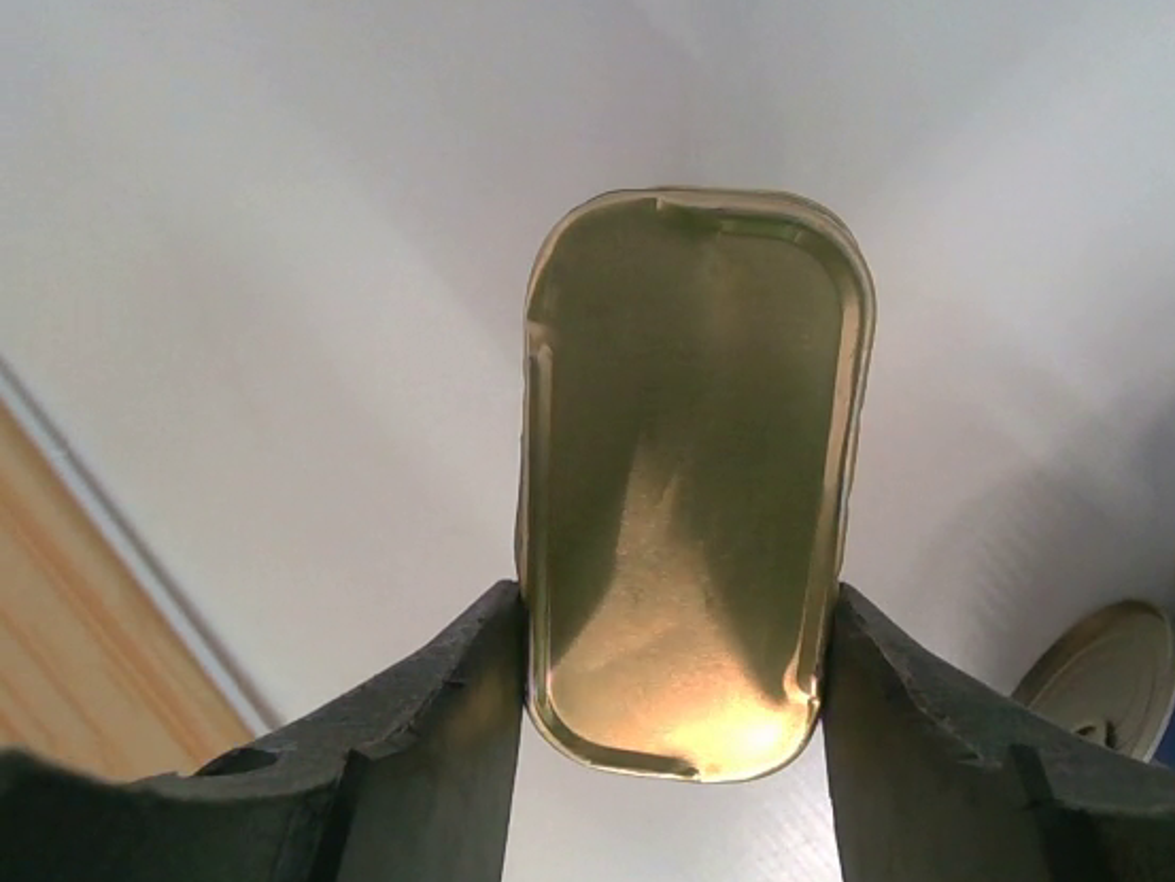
> How far should the jaws open to grab the gold tin near [702, 321]?
1. 4.9 cm
2. 7.1 cm
1.
> How far from the camera would you say the gold tin near [702, 321] is?
1. 11.6 cm
2. 23.8 cm
3. 48.8 cm
1.
> How long is the gold tin near [702, 321] in reality?
1. 9.1 cm
2. 15.4 cm
1.
